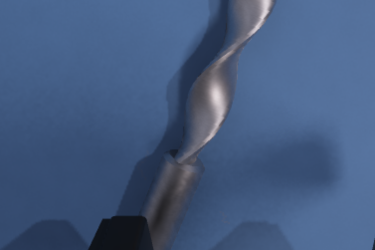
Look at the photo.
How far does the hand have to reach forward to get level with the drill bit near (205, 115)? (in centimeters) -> Around 2.5 centimeters to go.
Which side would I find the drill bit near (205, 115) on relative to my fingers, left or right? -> Left!
